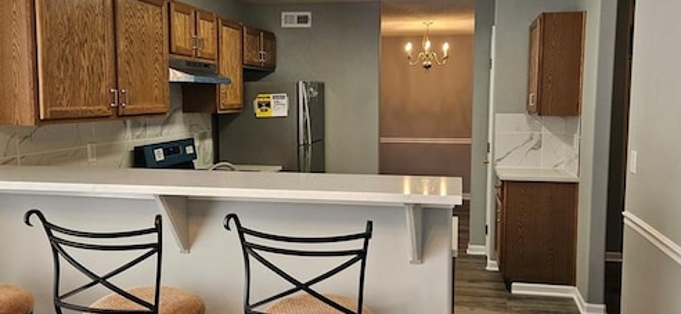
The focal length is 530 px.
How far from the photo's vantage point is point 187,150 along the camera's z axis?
415cm

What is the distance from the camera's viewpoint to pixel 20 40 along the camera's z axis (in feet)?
7.47

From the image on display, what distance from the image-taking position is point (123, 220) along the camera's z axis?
88.8 inches

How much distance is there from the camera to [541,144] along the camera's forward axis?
14.9ft

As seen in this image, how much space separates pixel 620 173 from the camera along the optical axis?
4672 mm

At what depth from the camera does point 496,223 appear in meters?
4.70

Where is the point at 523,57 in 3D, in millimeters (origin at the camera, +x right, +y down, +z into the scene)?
(1567, -852, 4518)

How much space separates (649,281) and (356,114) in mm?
3239

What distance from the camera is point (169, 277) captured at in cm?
228

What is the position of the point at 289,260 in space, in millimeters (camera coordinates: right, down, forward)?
(-204, 419, 2163)

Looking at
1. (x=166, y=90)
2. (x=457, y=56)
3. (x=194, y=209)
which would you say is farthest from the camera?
(x=457, y=56)

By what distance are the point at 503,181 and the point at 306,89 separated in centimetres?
183

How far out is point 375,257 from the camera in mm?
2094

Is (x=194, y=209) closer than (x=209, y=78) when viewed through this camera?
Yes

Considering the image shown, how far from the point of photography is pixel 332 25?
202 inches

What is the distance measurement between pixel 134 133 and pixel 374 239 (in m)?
2.20

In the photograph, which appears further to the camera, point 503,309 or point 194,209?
point 503,309

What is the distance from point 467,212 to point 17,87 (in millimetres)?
5844

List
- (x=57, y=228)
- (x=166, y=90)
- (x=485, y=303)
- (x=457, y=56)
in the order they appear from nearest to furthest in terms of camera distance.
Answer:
(x=57, y=228) → (x=166, y=90) → (x=485, y=303) → (x=457, y=56)

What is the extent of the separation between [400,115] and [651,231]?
594cm

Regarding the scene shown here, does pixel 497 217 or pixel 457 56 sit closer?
pixel 497 217

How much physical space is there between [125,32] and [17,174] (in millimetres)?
1039

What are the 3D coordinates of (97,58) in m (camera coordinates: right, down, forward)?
(-1.22, -0.49, 2.66)
